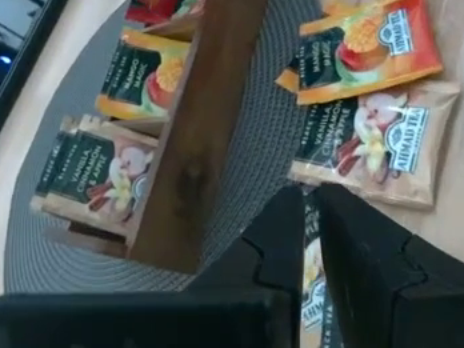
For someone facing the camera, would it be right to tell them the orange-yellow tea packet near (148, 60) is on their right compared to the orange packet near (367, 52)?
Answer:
yes
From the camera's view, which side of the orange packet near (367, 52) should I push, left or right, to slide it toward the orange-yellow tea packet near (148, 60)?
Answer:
right
